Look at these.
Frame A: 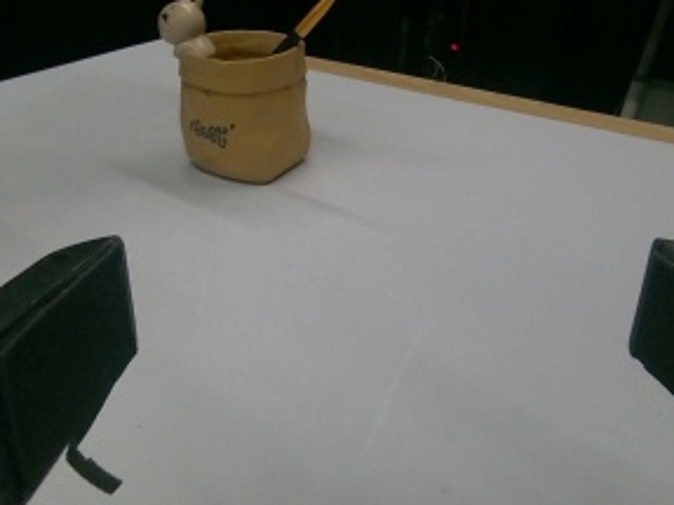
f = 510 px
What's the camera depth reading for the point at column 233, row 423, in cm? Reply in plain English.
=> The point at column 233, row 423 has a depth from the camera of 17.9 centimeters.
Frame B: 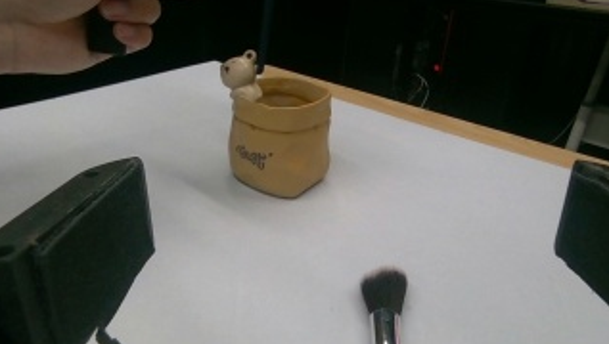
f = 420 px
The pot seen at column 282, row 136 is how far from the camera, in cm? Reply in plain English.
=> The camera sees the pot seen at column 282, row 136 at a depth of 30.5 centimeters.
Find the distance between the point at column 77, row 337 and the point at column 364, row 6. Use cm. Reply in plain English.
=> The distance from the point at column 77, row 337 to the point at column 364, row 6 is 150.1 centimeters.
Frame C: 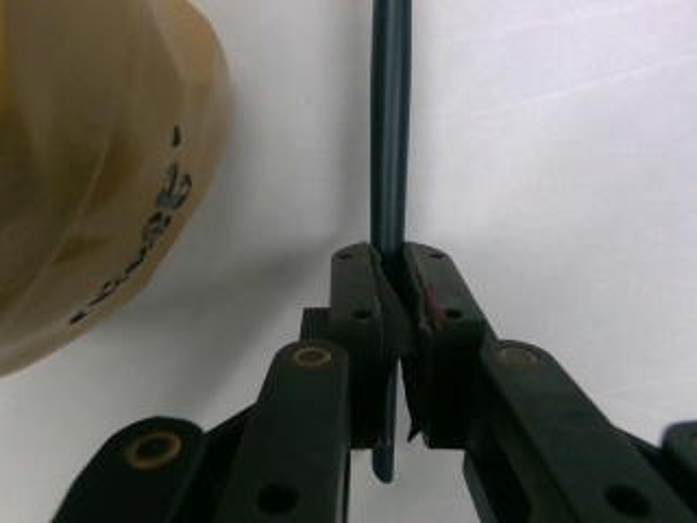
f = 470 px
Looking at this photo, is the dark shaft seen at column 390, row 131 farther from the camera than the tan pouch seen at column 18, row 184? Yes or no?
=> Yes
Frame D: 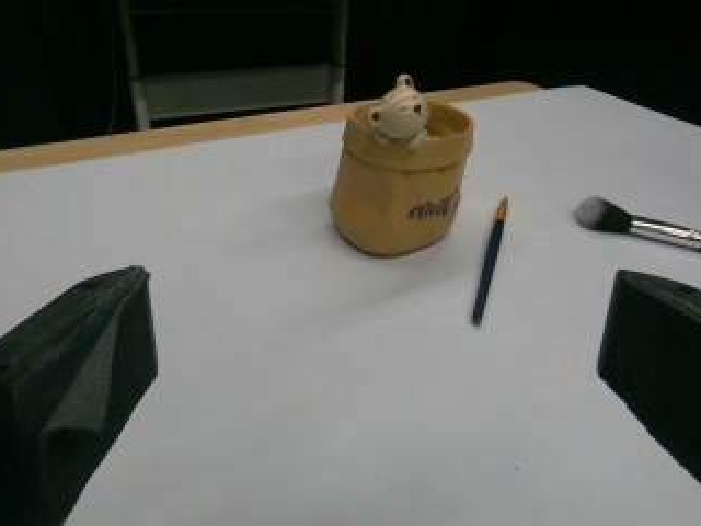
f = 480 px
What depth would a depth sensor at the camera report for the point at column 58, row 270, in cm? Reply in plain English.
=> Looking through the camera, the point at column 58, row 270 is about 26.6 centimeters away.
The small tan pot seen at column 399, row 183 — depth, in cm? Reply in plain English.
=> In camera coordinates, the small tan pot seen at column 399, row 183 has a depth of 27.3 centimeters.
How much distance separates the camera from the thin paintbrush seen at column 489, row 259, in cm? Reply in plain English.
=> The distance from the camera to the thin paintbrush seen at column 489, row 259 is 30.4 centimeters.
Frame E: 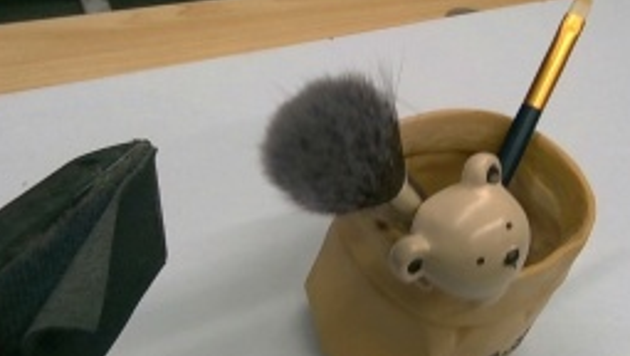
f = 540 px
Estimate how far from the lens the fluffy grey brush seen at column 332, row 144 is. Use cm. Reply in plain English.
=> The estimated depth of the fluffy grey brush seen at column 332, row 144 from the camera is 9.1 centimeters.
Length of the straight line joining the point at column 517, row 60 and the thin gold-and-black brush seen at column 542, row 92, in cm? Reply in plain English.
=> The real-world distance between the point at column 517, row 60 and the thin gold-and-black brush seen at column 542, row 92 is approximately 19.7 centimeters.
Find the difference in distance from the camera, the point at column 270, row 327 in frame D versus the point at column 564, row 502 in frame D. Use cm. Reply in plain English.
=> How much farther the point at column 270, row 327 in frame D is than the point at column 564, row 502 in frame D from the camera: 6.1 centimeters.
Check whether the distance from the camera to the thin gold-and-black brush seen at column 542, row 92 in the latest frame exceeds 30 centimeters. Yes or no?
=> No
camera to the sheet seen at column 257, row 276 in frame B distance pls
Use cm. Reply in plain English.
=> The distance between the lens and the sheet seen at column 257, row 276 in frame B is 25.6 centimeters.
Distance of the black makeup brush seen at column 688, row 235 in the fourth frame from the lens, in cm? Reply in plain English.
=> The black makeup brush seen at column 688, row 235 in the fourth frame is at a depth of 33.5 centimeters.
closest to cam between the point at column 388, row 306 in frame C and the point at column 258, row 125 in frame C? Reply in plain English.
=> Of the point at column 258, row 125 in frame C and the point at column 388, row 306 in frame C, the one nearer the lens is the point at column 388, row 306 in frame C.
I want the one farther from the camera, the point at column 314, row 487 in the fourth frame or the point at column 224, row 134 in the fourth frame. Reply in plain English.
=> Of the point at column 314, row 487 in the fourth frame and the point at column 224, row 134 in the fourth frame, the one with the larger depth is the point at column 224, row 134 in the fourth frame.
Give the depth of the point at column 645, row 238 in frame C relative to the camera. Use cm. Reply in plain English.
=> In camera coordinates, the point at column 645, row 238 in frame C has a depth of 11.6 centimeters.
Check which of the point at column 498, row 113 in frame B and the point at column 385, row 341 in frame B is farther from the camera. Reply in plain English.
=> Comparing how far the point at column 498, row 113 in frame B and the point at column 385, row 341 in frame B are from the camera, the farther is the point at column 498, row 113 in frame B.
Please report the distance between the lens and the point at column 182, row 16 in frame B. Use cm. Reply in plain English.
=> The camera is separated from the point at column 182, row 16 in frame B by 129.2 centimeters.
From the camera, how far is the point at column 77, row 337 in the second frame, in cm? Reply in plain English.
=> The camera is separated from the point at column 77, row 337 in the second frame by 6.4 centimeters.
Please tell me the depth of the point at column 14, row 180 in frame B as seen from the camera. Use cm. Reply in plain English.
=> The point at column 14, row 180 in frame B lies at roughly 34.8 centimeters from the camera.
